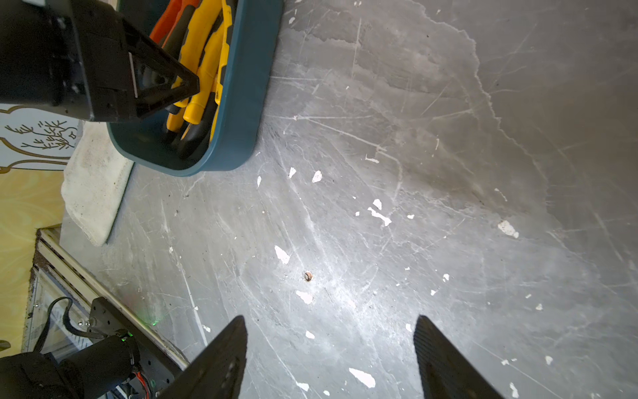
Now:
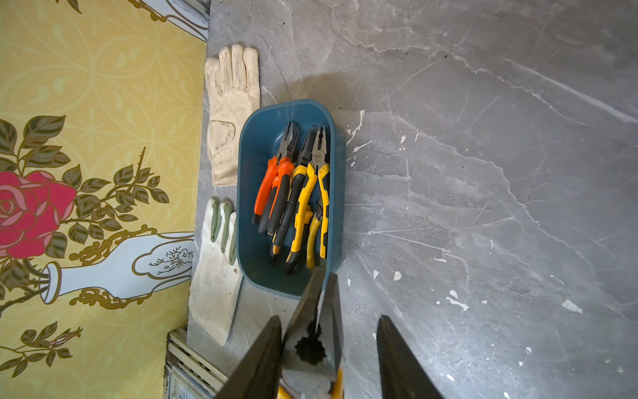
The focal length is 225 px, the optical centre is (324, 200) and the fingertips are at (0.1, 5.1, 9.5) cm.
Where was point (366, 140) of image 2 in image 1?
out of view
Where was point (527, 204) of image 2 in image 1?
[493, 93]
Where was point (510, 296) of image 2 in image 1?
[442, 212]
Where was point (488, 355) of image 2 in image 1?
[399, 280]
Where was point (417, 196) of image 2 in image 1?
[363, 71]
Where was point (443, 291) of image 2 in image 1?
[367, 199]
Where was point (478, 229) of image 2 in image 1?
[426, 123]
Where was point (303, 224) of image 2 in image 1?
[209, 93]
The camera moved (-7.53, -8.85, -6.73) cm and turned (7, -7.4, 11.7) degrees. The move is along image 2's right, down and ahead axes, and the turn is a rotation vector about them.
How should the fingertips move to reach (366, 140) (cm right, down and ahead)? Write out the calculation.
In image 1: out of view, so can't triangulate
Depth ~ 31.4 cm
Right of the camera ~ 5.9 cm
Down from the camera ~ -7.8 cm
From the fingertips = (right, down, depth) - fingertips = (5.9, -7.8, 31.4) - (0.1, 5.1, 9.5) = (5.8, -12.9, 21.9) cm
Between the fingers? no
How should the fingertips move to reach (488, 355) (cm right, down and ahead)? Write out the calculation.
In image 1: (399, 280)
Lens distortion: small, but non-square pixels can throw off triangulation
Depth ~ 25.1 cm
Right of the camera ~ 18.3 cm
Down from the camera ~ 16.2 cm
From the fingertips = (right, down, depth) - fingertips = (18.3, 16.2, 25.1) - (0.1, 5.1, 9.5) = (18.2, 11.1, 15.6) cm
Between the fingers? no
